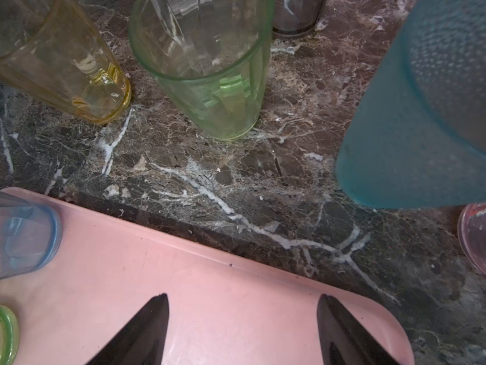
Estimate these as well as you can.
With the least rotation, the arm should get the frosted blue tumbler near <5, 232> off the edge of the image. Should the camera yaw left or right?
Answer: right
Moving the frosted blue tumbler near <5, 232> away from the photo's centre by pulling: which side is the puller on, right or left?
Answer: left
